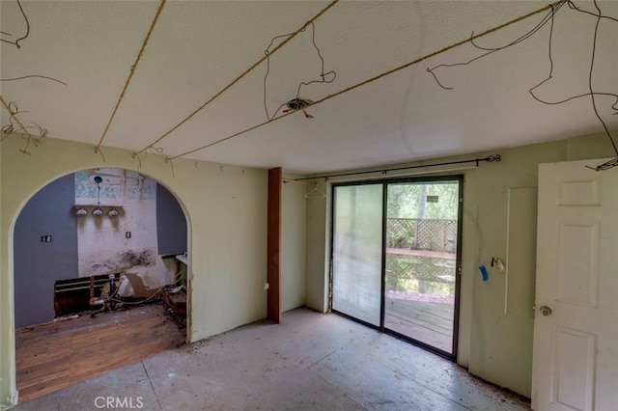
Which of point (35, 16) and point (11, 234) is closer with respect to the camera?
point (35, 16)

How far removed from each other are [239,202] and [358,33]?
3067 millimetres

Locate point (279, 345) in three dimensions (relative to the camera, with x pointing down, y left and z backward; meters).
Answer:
(1.75, 0.37, -3.10)

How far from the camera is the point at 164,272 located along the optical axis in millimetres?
5461

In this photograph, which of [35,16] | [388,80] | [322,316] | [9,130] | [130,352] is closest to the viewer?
[35,16]

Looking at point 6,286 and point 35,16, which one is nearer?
point 35,16

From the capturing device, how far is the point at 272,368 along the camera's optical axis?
2.67m

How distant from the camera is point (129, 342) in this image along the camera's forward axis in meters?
3.36

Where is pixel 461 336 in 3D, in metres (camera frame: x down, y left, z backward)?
(1.43, -1.66, -2.71)

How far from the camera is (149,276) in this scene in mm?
5258

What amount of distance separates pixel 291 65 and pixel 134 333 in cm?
434

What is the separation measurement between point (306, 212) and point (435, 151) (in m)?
2.37

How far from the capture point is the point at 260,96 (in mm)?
1285

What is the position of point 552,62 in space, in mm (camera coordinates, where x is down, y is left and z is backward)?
(-549, -933, -952)

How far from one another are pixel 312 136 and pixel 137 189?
15.7ft

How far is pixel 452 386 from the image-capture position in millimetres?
2416

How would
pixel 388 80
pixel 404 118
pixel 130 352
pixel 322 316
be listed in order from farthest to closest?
pixel 322 316, pixel 130 352, pixel 404 118, pixel 388 80

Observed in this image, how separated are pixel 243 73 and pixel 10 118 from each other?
73.0 inches

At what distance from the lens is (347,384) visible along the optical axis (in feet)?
8.00

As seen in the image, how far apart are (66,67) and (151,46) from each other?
1.51 ft

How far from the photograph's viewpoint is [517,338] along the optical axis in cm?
232

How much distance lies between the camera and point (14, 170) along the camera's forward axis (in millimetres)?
2064

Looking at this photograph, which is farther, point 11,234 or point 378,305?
point 378,305
